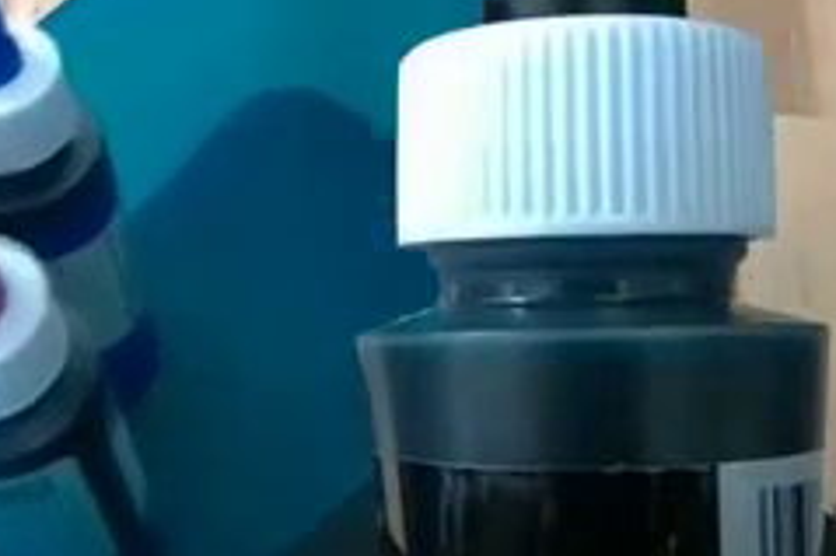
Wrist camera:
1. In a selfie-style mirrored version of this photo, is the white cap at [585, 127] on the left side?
Yes.
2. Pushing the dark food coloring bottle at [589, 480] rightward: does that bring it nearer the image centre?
No.
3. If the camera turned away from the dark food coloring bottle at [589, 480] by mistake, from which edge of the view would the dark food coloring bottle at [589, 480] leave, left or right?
Right.
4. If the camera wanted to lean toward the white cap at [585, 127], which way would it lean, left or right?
Right.
